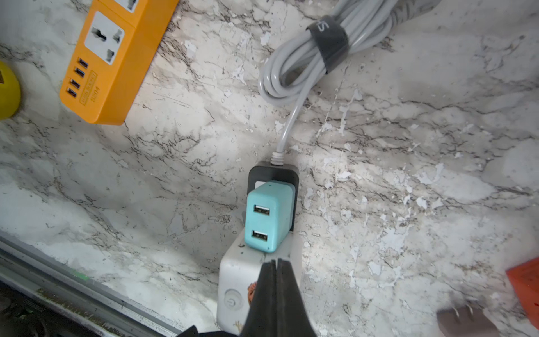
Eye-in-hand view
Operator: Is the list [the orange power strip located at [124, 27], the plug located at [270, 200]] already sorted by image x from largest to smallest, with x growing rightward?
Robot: No.
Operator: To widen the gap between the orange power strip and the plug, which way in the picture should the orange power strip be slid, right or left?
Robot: Left.
